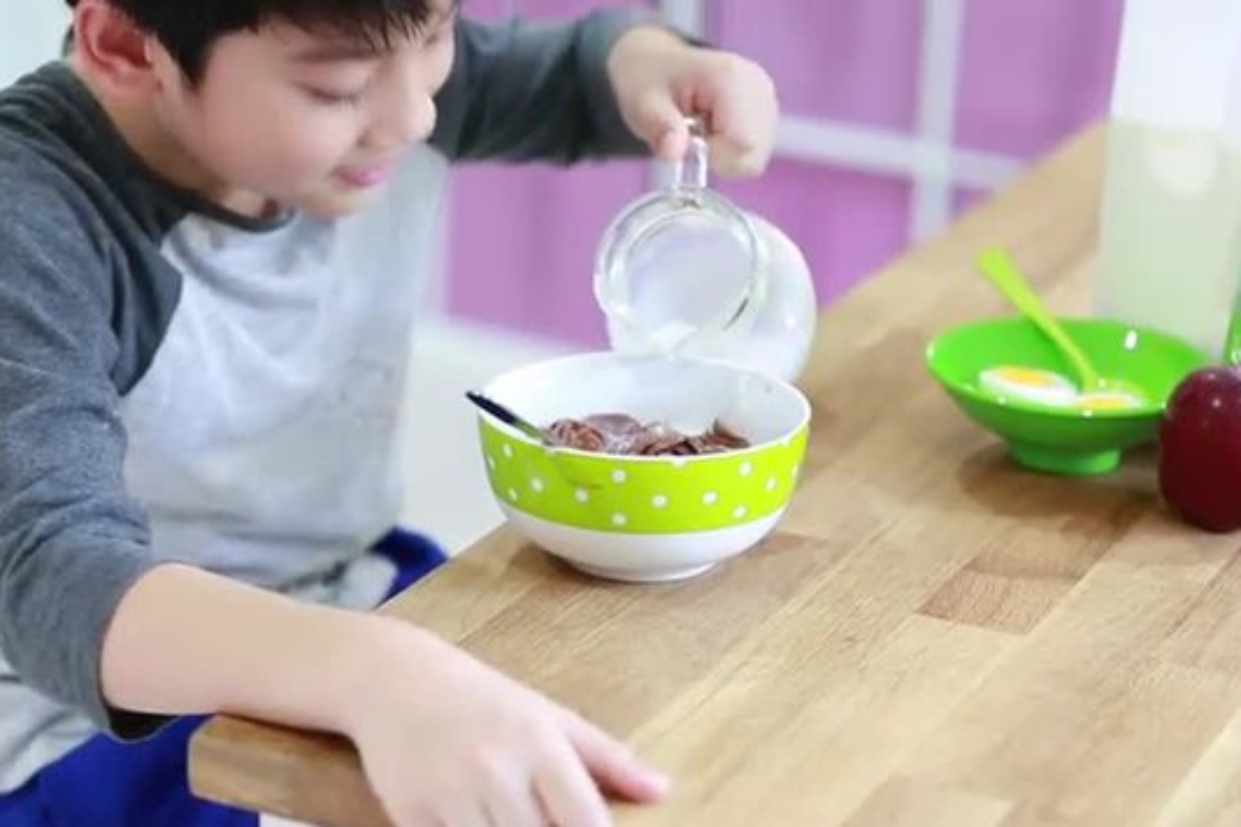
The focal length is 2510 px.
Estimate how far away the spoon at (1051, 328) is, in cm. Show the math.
Edge pixels: (983, 250), (1133, 408)
Physical size across the view ≈ 11.5 cm
Size in the image = sqrt((1133 - 983)^2 + (408 - 250)^2) = 218 px
Depth = focal length * physical size / size in the image = 2510 * 11.5 / 218 = 132.4 cm
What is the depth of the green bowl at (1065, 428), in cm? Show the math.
Edge pixels: (925, 350), (1205, 362)
Physical size across the view ≈ 14.4 cm
Size in the image = sqrt((1205 - 925)^2 + (362 - 350)^2) = 280 px
Depth = focal length * physical size / size in the image = 2510 * 14.4 / 280 = 129.1 cm
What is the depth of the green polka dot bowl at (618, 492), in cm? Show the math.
Edge pixels: (478, 440), (808, 440)
Physical size across the view ≈ 14.2 cm
Size in the image = 808 - 478 = 330 px
Depth = focal length * physical size / size in the image = 2510 * 14.2 / 330 = 108.0 cm
